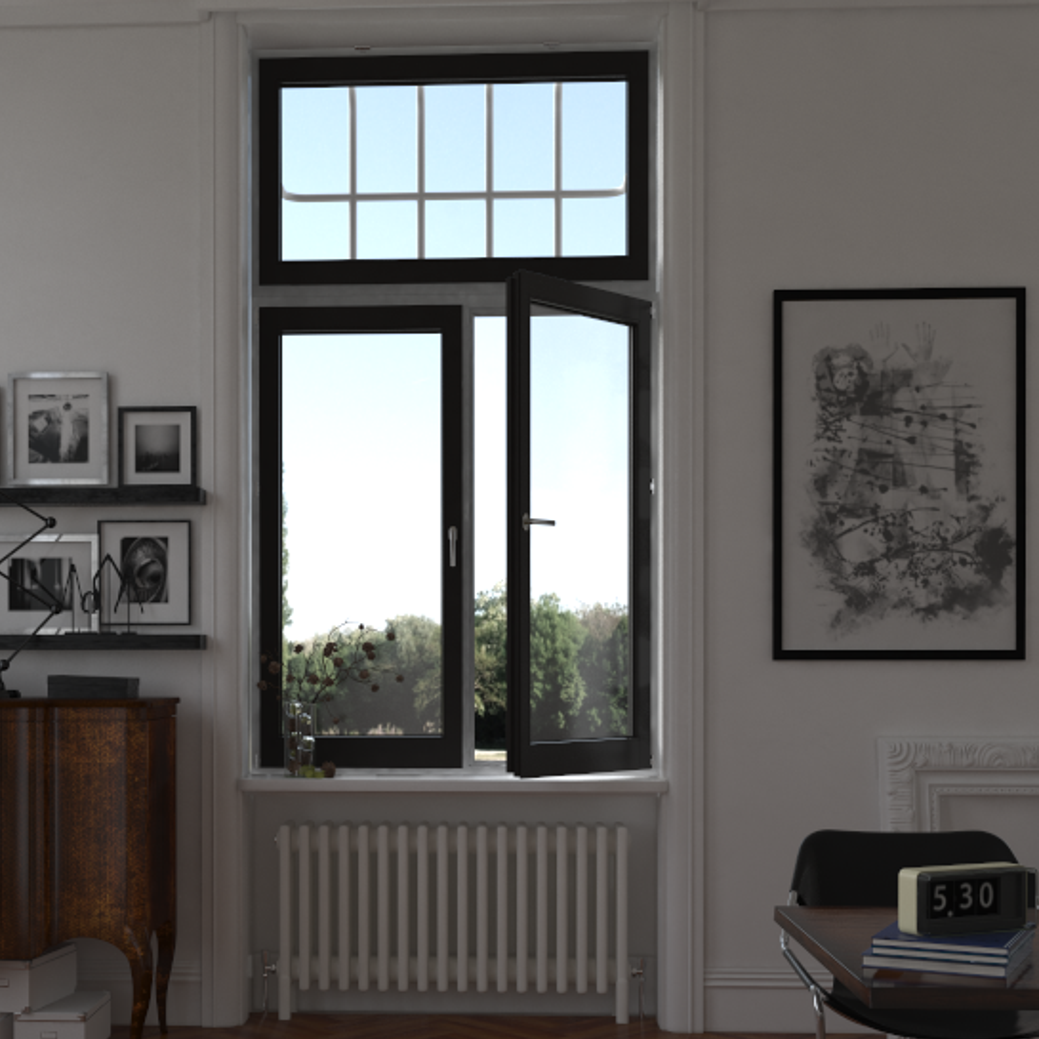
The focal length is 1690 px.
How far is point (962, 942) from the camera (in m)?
3.304
